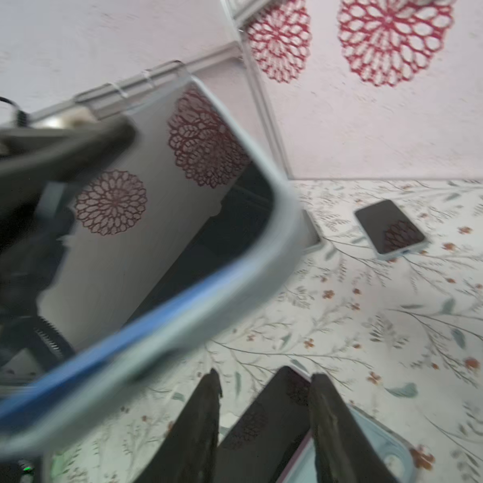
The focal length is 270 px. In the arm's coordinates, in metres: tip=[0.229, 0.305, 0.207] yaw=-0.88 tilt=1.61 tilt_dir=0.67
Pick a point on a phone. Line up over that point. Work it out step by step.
Phone: pixel (395, 237)
Spot straight below the gripper: below the picture
Error right in the picture ≈ 0.153 m
Error up in the picture ≈ 0.308 m
Picture right, in the arm's axes = (cos(yaw), sin(yaw)) = (cos(-0.88), sin(-0.88)) = (0.637, -0.771)
Picture up, in the arm's axes = (-sin(yaw), cos(yaw)) = (0.771, 0.637)
Move = error right · picture right + error up · picture up = 0.153 · (0.637, -0.771) + 0.308 · (0.771, 0.637) = (0.335, 0.078) m
Goal = tip + move = (0.229, 0.305) + (0.335, 0.078) = (0.564, 0.383) m
Distance to move = √(0.335² + 0.078²) = 0.344 m
Lined up before the move (within 0.02 m)? 0.344 ≥ 0.02, so no
